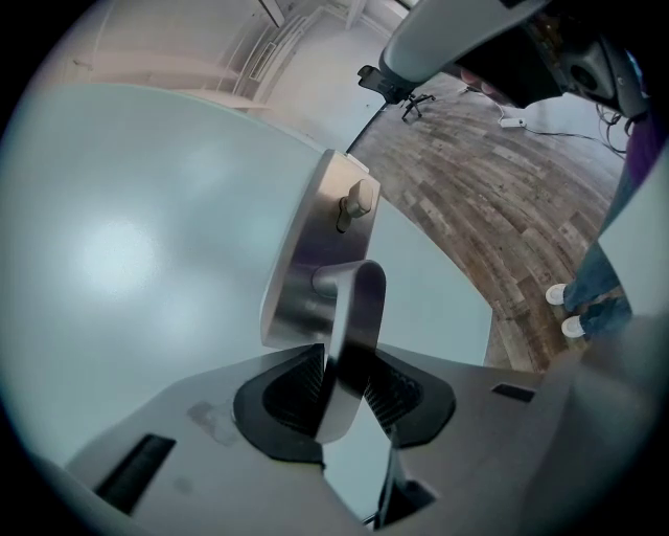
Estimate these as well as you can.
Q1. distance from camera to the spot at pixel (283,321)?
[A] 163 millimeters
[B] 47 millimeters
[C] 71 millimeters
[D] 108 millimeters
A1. [D]

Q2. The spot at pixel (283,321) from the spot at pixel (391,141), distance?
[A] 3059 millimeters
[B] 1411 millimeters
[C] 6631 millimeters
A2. [A]

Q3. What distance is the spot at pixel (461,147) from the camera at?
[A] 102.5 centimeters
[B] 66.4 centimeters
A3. [A]

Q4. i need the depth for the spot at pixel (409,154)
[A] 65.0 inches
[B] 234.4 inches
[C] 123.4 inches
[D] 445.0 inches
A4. [A]

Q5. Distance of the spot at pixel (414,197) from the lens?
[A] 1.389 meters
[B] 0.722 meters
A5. [A]

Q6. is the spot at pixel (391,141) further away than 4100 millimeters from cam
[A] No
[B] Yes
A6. [A]

